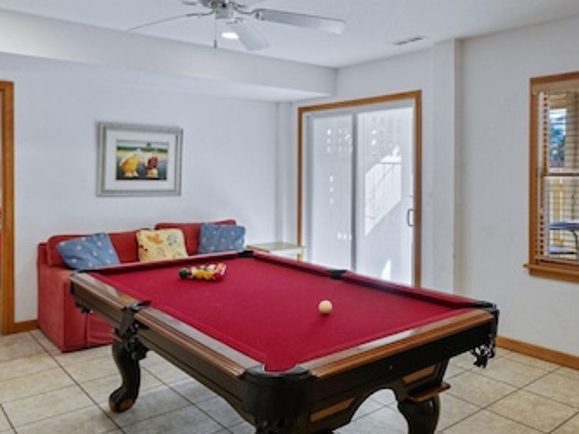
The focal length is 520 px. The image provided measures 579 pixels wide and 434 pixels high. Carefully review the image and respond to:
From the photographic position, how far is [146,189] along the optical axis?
18.8ft

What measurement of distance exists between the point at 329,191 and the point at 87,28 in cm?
292

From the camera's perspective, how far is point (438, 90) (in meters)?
4.33

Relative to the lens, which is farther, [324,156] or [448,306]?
[324,156]

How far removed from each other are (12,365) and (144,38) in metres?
2.68

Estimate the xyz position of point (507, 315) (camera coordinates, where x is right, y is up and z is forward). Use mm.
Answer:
(1753, -791, 4056)

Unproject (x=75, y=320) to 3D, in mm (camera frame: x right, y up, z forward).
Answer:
(-1621, -786, 4471)

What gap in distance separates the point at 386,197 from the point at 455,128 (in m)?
1.24

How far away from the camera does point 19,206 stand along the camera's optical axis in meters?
5.05

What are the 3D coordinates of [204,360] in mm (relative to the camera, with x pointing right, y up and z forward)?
(-273, -483, 1901)

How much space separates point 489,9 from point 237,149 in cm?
362

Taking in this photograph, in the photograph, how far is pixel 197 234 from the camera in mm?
5727

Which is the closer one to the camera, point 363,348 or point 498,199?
point 363,348

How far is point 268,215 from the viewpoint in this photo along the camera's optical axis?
663 cm

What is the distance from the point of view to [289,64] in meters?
5.38

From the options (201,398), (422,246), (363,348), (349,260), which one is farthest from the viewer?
(349,260)

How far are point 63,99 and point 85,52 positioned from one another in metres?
1.07

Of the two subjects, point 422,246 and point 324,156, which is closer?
point 422,246

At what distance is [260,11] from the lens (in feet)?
9.14

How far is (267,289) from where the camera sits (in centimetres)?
291

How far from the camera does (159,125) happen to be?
18.9 ft

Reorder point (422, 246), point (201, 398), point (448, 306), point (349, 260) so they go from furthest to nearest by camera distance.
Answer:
point (349, 260), point (422, 246), point (201, 398), point (448, 306)

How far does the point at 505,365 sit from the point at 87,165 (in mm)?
4170
